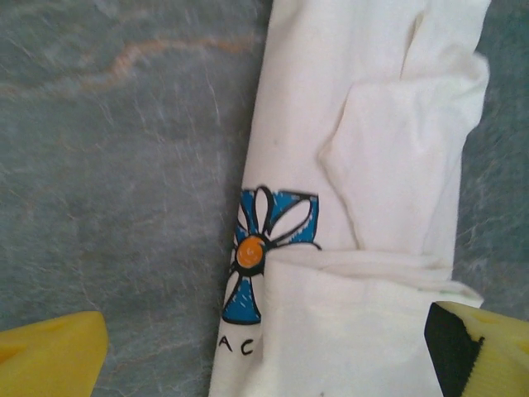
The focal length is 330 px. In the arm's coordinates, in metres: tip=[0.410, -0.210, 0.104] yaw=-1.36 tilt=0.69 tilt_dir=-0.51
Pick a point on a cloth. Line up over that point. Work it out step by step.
Cloth: at (372, 165)
Going straight down, the gripper lands at: (186, 272)
Gap right in the picture: about 0.112 m
Gap up in the picture: about 0.060 m
Picture right, in the arm's axes = (cos(yaw), sin(yaw)) = (cos(-1.36), sin(-1.36)) = (0.209, -0.978)
Picture up, in the arm's axes = (-sin(yaw), cos(yaw)) = (0.978, 0.209)
Move = gap right * picture right + gap up * picture up = 0.112 * (0.209, -0.978) + 0.060 * (0.978, 0.209) = (0.082, -0.097) m
New position = tip + move = (0.410, -0.210) + (0.082, -0.097) = (0.492, -0.307) m
Distance to move = sqrt(0.082^2 + (-0.097)^2) = 0.127 m
Lined up already (within 0.02 m)? 0.127 >= 0.02, so no
